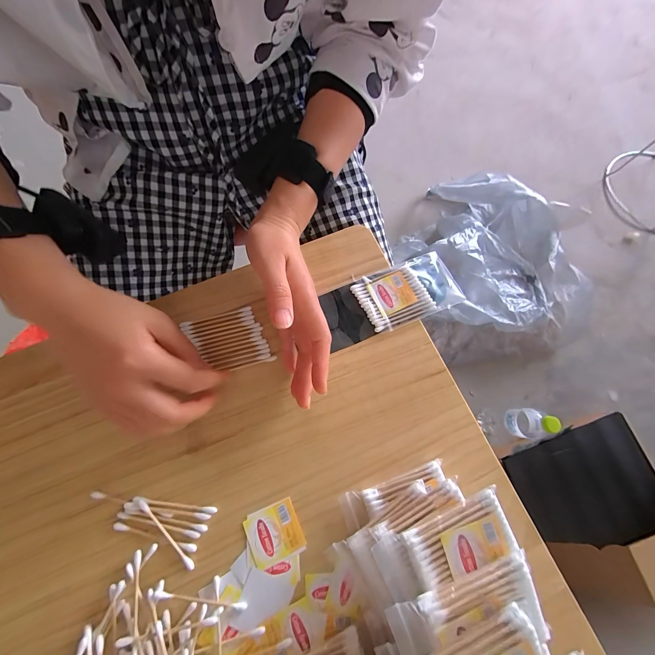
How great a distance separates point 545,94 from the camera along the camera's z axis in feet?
3.587

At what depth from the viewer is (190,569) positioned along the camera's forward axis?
0.233 meters

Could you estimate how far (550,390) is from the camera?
0.778 m

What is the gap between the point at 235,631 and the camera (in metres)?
0.225

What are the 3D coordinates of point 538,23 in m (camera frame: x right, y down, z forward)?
(0.887, -1.274, 1.207)

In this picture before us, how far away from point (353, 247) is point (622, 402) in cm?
93.5

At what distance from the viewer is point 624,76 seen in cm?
110.2

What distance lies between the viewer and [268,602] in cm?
22.9

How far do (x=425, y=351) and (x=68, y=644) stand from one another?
37.3 centimetres

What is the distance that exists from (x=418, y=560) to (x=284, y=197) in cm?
28.9

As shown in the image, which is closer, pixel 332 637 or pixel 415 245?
pixel 332 637

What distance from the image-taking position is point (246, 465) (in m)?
0.256

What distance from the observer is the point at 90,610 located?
0.731 feet

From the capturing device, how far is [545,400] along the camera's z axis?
2.545ft

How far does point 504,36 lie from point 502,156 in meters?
0.609

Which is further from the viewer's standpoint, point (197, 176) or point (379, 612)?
point (197, 176)

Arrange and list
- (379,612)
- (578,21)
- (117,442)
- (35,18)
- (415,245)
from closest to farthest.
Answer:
(35,18) < (379,612) < (117,442) < (415,245) < (578,21)

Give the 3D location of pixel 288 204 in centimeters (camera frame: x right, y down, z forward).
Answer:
(-3.4, -10.7, 25.1)

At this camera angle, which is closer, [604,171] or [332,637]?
[332,637]

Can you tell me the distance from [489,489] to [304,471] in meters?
0.146

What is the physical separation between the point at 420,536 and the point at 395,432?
0.087 metres

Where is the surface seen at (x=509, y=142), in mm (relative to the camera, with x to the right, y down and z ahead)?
(661, -672, 1047)

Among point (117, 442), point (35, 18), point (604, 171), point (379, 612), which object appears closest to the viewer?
point (35, 18)
